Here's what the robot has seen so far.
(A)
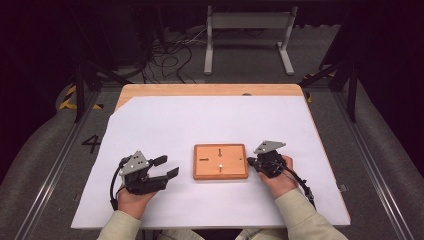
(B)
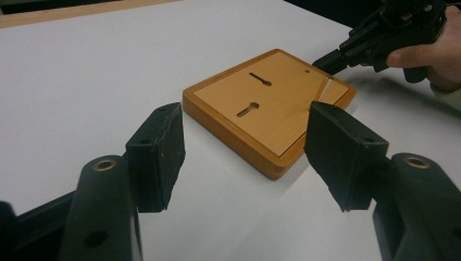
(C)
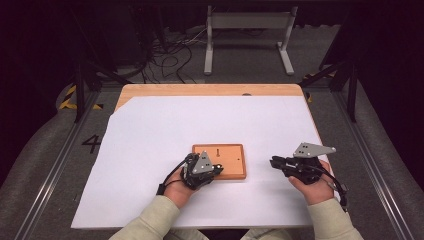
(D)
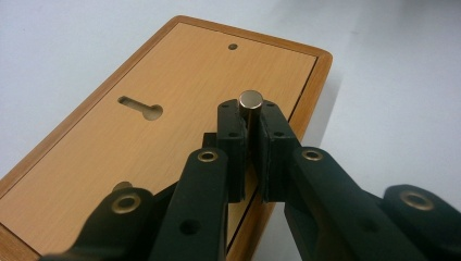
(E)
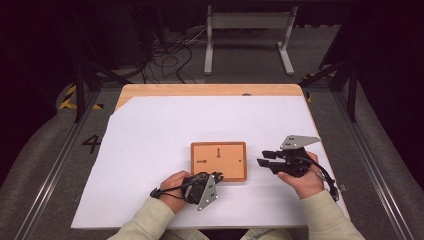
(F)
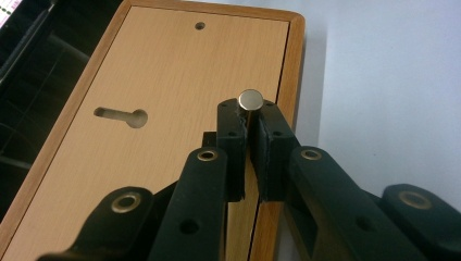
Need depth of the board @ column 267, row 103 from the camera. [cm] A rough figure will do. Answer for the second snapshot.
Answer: 23 centimeters.
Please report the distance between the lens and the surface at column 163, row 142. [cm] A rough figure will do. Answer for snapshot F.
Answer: 12 centimeters.
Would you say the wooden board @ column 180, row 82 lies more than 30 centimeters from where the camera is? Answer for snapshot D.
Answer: No.
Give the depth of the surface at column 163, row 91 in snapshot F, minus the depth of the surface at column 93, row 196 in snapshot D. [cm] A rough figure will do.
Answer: 4 centimeters.
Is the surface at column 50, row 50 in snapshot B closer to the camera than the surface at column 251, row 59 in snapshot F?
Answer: No.
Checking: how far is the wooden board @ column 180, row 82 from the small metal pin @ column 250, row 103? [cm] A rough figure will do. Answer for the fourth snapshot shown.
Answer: 6 centimeters.
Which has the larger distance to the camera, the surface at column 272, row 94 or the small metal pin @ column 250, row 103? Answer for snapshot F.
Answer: The surface at column 272, row 94.
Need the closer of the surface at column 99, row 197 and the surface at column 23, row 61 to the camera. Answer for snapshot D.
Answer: The surface at column 99, row 197.
